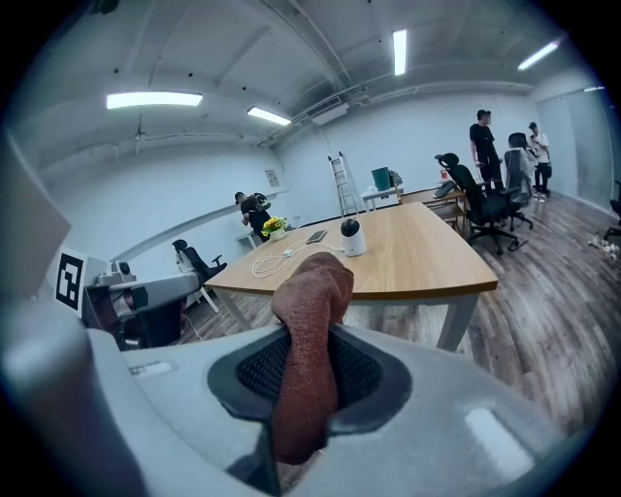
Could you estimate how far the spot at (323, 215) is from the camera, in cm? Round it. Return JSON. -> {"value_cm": 477}
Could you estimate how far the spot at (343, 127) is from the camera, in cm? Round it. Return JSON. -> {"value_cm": 336}
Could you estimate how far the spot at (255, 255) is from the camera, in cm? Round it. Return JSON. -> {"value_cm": 94}
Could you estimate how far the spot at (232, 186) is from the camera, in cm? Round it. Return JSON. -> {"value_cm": 307}
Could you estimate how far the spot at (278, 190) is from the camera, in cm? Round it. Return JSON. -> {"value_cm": 440}
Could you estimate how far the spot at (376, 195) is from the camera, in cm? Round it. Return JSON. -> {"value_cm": 177}
